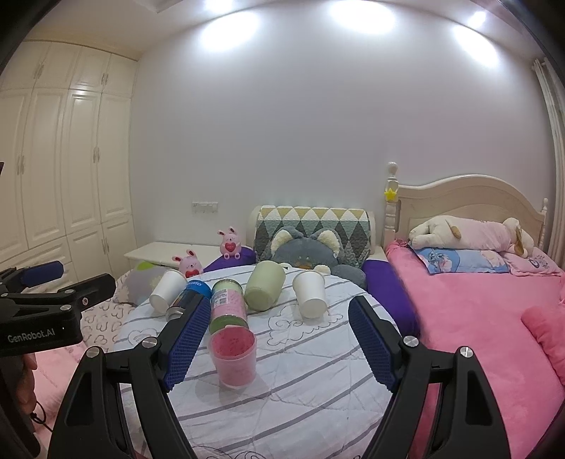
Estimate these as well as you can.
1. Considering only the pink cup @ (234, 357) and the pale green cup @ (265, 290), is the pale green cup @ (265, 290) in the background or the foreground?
The background.
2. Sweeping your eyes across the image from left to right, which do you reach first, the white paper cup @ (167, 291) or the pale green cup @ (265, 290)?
The white paper cup.
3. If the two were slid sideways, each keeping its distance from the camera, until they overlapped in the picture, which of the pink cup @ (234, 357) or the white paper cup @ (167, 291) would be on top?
The pink cup.
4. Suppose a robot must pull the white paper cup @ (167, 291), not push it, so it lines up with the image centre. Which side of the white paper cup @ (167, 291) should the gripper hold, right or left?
Right.
